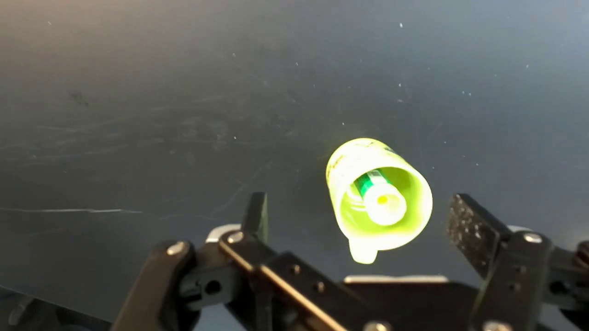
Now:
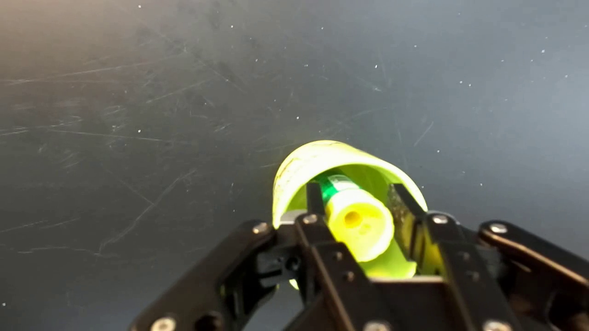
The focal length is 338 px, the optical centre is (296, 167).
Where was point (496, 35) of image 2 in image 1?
[491, 56]
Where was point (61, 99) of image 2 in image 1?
[184, 119]
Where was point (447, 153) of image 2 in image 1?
[452, 144]
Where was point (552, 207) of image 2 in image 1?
[532, 179]
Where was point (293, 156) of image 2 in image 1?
[341, 153]
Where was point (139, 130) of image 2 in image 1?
[235, 137]
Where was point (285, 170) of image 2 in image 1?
[337, 164]
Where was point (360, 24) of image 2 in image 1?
[389, 56]
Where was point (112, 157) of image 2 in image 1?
[217, 155]
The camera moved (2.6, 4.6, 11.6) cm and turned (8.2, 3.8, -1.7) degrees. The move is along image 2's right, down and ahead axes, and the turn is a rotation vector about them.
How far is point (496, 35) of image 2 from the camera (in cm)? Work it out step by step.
Match in image 1: (491, 56)
Lens distortion: small
Corrected for the turn = (491, 56) rotated by (-8.2, -3.8, 1.7) degrees = (459, 115)
Parallax in y = 115 - 35 = 80 px
Pixels from centre = 115 - 167 = -52 px
Depth = (focal length * move down - pixels from centre * move ahead) / parallax = (338 * 4.6 - (-52) * 11.6) / 80 = (1554.8 - (-603.2)) / 80 = 2158 / 80 = 27.0 cm
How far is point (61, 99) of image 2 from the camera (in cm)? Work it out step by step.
Match in image 1: (184, 119)
Lens distortion: small
Corrected for the turn = (184, 119) rotated by (-8.2, -3.8, 1.7) degrees = (161, 163)
Parallax in x = 161 - 61 = 100 px
Pixels from centre = 161 - 296 = -135 px
Depth = (focal length * move right - pixels from centre * move ahead) / parallax = (338 * 2.6 - (-135) * 11.6) / 100 = (878.8 - (-1566)) / 100 = 2444.8 / 100 = 24.4 cm
